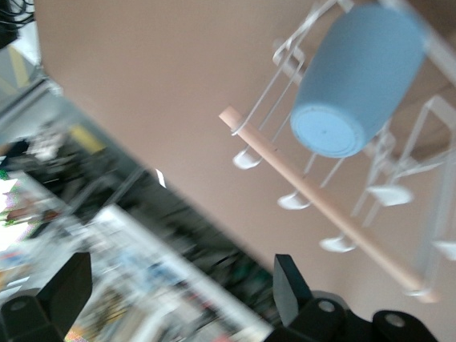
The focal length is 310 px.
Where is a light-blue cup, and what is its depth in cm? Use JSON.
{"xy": [365, 63], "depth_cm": 19.4}
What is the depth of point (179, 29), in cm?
43.8
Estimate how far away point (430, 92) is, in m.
0.312
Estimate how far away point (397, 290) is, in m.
0.648
